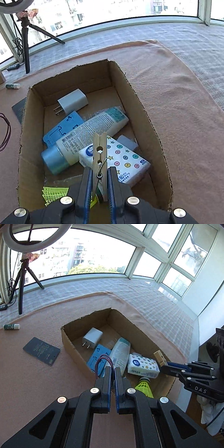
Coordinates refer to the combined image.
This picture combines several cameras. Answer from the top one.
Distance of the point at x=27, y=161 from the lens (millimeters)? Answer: 177 mm.
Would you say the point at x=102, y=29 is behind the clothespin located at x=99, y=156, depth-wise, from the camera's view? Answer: Yes.
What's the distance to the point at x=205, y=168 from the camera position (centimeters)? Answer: 18.4 cm.
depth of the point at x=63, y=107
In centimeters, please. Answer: 25.3 cm.
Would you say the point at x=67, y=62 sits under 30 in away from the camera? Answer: Yes.
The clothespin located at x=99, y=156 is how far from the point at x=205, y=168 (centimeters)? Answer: 17.3 cm.
